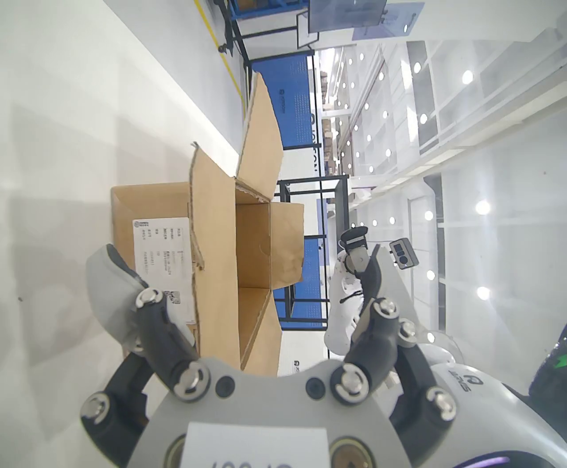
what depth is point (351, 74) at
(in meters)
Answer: 5.369 m
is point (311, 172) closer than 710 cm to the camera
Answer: yes
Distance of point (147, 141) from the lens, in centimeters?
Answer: 31.7 cm
